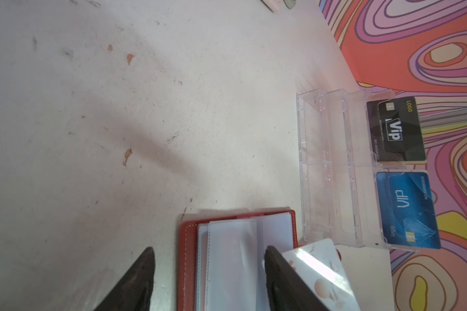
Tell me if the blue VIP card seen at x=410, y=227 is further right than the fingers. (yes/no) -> yes
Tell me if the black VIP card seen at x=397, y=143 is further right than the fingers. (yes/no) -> yes
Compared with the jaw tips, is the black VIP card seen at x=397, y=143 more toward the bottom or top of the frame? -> top
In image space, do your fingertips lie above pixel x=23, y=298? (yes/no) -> yes
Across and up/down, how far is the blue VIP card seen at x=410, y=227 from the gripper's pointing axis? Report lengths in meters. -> 0.252 m to the right, 0.093 m down
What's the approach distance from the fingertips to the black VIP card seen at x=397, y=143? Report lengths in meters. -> ~0.166 m
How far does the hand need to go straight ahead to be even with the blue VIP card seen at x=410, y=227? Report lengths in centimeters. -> ~10.3 cm
